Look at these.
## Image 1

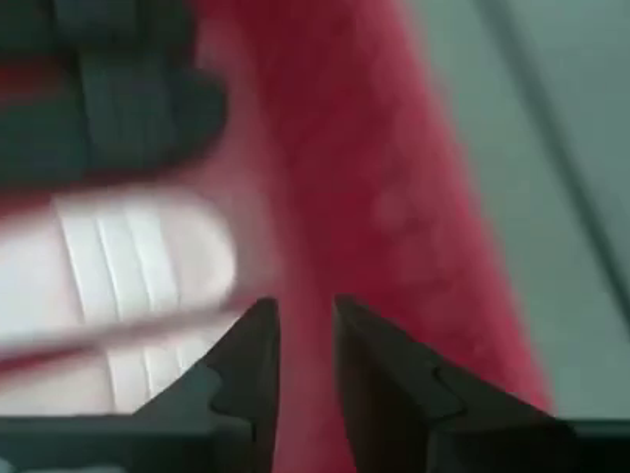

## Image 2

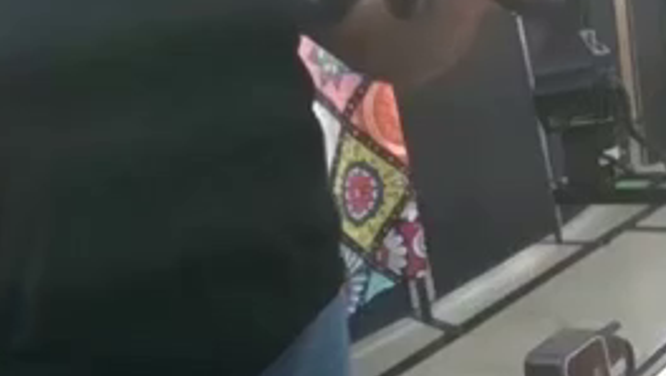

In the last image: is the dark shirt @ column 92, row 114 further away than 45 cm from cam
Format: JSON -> {"estimate": true}
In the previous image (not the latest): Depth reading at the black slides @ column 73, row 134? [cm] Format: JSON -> {"estimate_cm": 36.6}
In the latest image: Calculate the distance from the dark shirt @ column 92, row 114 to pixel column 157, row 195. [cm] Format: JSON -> {"estimate_cm": 7.2}
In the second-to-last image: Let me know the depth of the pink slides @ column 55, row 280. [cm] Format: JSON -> {"estimate_cm": 34.7}
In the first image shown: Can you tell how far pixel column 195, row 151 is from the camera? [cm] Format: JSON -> {"estimate_cm": 40.4}
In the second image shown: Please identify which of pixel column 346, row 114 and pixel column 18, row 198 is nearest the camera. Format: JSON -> {"estimate": "pixel column 18, row 198"}
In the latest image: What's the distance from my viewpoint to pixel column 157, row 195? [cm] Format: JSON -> {"estimate_cm": 58.7}
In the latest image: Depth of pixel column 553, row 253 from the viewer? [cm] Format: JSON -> {"estimate_cm": 336.8}
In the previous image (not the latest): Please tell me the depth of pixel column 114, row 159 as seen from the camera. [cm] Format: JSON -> {"estimate_cm": 37.1}
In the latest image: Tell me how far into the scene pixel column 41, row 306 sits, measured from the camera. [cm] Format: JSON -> {"estimate_cm": 57.8}
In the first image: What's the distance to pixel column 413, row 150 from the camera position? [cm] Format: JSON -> {"estimate_cm": 27.4}
